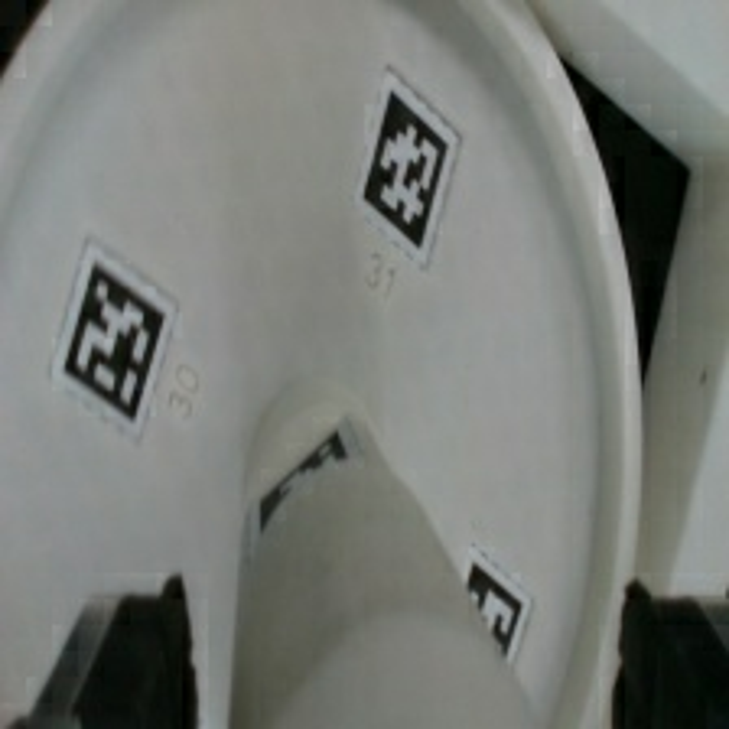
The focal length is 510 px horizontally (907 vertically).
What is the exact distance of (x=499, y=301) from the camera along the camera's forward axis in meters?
0.164

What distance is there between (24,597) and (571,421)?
168mm

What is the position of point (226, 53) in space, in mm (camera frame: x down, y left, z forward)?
(-48, 40, 144)

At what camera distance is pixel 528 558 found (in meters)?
0.172

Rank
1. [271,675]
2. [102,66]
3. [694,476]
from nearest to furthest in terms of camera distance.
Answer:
[271,675] → [102,66] → [694,476]

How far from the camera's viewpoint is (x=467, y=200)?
160 millimetres

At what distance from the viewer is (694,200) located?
17.2 cm

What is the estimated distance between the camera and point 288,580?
0.080 m

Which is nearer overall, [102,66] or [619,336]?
[102,66]

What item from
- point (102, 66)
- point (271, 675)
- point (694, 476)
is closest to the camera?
point (271, 675)

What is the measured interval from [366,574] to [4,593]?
0.408 ft

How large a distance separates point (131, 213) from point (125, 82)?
20mm

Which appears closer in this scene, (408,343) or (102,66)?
(102,66)

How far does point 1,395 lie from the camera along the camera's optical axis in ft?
0.454

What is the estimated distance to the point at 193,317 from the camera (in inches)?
5.83

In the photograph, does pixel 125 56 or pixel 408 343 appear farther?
pixel 408 343

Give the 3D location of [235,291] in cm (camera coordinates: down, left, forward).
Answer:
(-1.1, 3.9, 15.0)

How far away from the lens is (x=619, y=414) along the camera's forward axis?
166mm

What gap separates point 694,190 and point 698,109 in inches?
0.77

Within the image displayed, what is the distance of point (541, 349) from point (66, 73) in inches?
5.61

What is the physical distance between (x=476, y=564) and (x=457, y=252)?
2.28 inches

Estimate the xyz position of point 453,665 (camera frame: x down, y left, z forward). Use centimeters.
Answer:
(2.1, -1.0, 6.3)

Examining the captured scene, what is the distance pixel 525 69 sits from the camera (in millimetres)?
152
